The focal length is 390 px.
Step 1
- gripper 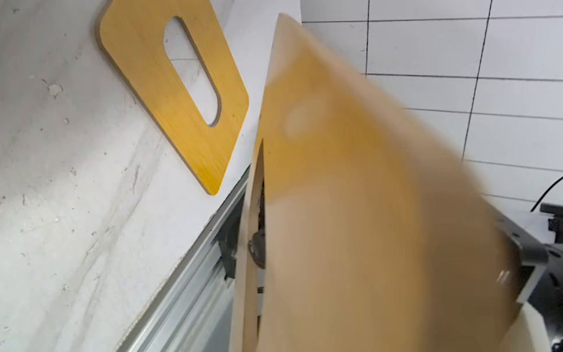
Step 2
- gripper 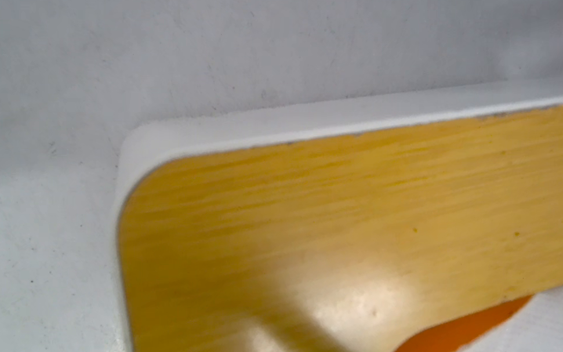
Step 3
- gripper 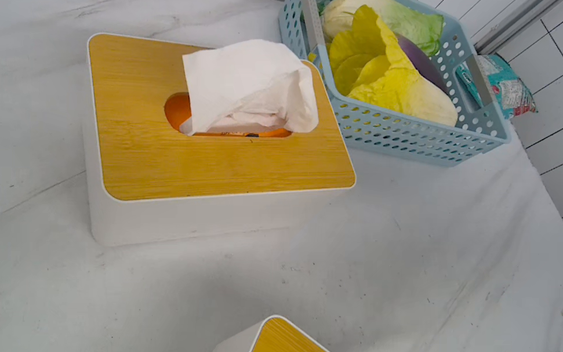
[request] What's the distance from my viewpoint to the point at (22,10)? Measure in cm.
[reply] In this image, the depth of the point at (22,10) is roughly 35.9 centimeters.
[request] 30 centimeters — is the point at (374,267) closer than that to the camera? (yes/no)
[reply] No.
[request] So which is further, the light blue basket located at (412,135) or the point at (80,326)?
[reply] When the light blue basket located at (412,135) and the point at (80,326) are compared by camera distance, the farther is the light blue basket located at (412,135).
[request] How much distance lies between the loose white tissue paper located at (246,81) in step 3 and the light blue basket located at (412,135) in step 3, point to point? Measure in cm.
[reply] The distance from the loose white tissue paper located at (246,81) in step 3 to the light blue basket located at (412,135) in step 3 is 28.5 centimeters.
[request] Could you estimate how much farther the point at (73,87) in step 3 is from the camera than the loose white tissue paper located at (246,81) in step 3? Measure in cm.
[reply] The distance from the camera to the point at (73,87) in step 3 exceeds that to the loose white tissue paper located at (246,81) in step 3 by 8.3 centimeters.
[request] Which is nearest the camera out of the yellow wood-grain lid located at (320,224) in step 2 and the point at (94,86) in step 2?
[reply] Out of the yellow wood-grain lid located at (320,224) in step 2 and the point at (94,86) in step 2, closest to the camera is the yellow wood-grain lid located at (320,224) in step 2.
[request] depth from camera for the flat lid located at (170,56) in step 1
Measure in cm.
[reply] Along the camera's viewing axis, the flat lid located at (170,56) in step 1 is 30.9 centimeters out.
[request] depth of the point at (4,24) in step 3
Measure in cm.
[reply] In camera coordinates, the point at (4,24) in step 3 has a depth of 34.3 centimeters.
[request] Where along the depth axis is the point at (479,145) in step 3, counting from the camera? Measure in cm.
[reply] The distance between the lens and the point at (479,145) in step 3 is 54.8 centimeters.
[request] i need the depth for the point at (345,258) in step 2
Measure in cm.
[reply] The point at (345,258) in step 2 has a depth from the camera of 7.6 centimeters.
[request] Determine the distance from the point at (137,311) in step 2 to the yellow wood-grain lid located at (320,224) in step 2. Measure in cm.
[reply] The estimated distance from the yellow wood-grain lid located at (320,224) in step 2 to the point at (137,311) in step 2 is 3.5 centimeters.
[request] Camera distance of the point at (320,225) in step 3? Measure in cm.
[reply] The point at (320,225) in step 3 lies at roughly 43.2 centimeters from the camera.
